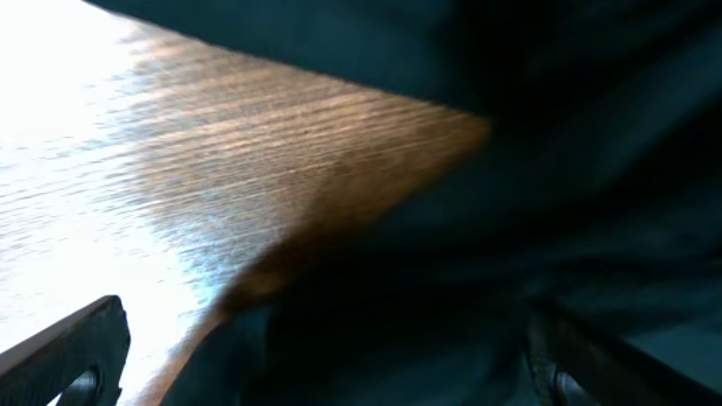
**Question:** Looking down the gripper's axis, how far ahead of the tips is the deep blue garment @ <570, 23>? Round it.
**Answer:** around 0.05 m

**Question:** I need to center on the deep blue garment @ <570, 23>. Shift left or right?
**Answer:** right

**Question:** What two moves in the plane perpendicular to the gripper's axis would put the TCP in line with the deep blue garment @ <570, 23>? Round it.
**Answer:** right by 0.06 m and up by 0.05 m

